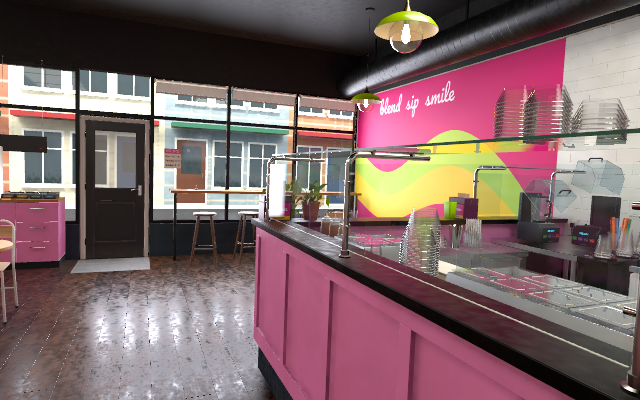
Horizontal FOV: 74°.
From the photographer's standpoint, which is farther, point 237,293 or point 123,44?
point 123,44

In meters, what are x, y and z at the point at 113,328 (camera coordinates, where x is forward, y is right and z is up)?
(3.610, -1.749, -1.088)

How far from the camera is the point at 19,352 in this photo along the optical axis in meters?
3.095

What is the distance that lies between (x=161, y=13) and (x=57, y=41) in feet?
4.809

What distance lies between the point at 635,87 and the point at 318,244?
3.027m

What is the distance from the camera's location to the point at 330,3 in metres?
5.230

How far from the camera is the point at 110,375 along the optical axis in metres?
2.810

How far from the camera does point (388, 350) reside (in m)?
1.407

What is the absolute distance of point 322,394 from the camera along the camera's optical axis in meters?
1.866

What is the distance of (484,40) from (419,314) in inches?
153.09

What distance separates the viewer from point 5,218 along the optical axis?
5277 millimetres

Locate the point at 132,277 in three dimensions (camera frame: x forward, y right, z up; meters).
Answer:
(5.249, -2.309, -0.955)

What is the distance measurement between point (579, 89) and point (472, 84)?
4.524 feet

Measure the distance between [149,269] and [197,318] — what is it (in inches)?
82.83

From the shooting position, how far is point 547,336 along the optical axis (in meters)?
0.950

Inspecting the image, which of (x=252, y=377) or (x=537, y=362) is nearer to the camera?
(x=537, y=362)

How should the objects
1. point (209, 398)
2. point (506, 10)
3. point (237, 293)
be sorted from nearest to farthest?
point (209, 398), point (506, 10), point (237, 293)

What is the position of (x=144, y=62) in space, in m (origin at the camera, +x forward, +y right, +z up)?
(6.232, -2.566, 2.011)

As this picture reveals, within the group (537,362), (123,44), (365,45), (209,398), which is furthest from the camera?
(365,45)

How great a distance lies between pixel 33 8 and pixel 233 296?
4.714 metres

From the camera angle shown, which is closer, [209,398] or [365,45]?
[209,398]

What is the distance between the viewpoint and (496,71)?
15.311 ft

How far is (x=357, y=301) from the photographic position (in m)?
1.611
